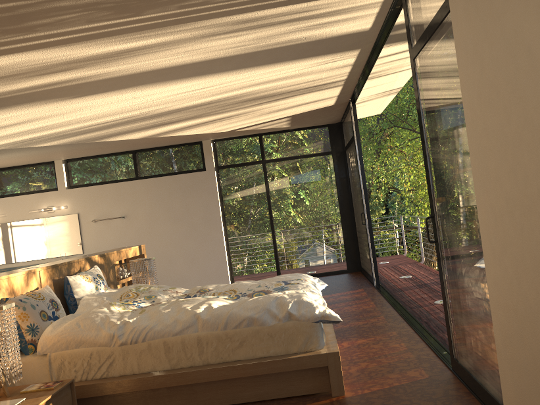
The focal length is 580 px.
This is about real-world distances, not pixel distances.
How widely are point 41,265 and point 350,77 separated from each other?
3.56m

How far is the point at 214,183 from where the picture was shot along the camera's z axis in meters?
9.59

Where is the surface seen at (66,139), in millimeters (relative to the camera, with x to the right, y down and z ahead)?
(-1814, -560, 5291)

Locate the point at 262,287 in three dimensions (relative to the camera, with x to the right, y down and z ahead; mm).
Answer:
(-60, 655, 4472)

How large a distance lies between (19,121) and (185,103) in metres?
1.43

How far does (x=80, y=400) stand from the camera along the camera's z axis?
12.0ft

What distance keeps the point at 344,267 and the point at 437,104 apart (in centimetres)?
661

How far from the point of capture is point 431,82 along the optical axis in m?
3.22

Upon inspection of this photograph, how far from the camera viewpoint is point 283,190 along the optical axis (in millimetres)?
9636

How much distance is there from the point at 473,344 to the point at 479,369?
0.41 ft

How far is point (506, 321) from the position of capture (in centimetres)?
236

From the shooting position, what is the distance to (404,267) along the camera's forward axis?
30.0 feet

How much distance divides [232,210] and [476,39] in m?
7.58

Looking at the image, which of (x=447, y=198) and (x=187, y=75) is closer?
(x=447, y=198)

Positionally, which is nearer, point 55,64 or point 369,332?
point 55,64

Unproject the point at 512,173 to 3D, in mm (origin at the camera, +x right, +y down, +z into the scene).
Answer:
(887, -105, 2087)

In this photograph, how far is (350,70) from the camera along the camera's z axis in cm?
578

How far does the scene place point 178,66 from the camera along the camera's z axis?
4.07m

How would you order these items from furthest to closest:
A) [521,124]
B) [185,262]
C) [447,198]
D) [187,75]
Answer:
[185,262]
[187,75]
[447,198]
[521,124]

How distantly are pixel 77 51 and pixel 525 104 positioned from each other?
241cm

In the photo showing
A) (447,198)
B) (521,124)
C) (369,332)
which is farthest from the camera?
(369,332)

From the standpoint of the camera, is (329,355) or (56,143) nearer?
(329,355)

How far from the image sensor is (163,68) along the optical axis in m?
4.00
